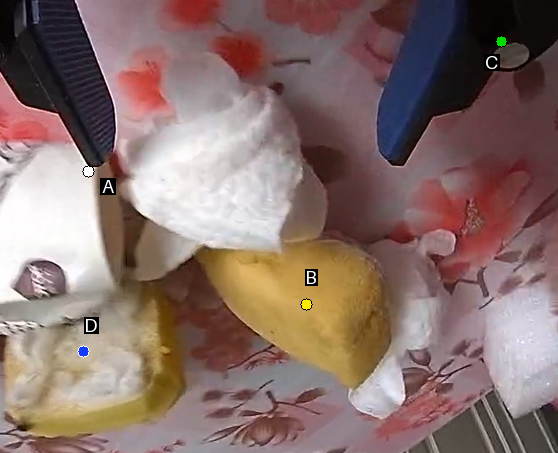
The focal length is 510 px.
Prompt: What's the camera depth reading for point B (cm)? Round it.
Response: 14 cm.

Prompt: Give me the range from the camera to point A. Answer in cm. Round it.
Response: 12 cm.

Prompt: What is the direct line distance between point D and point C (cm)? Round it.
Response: 15 cm.

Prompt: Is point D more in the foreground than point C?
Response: No.

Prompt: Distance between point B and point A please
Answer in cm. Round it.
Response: 7 cm.

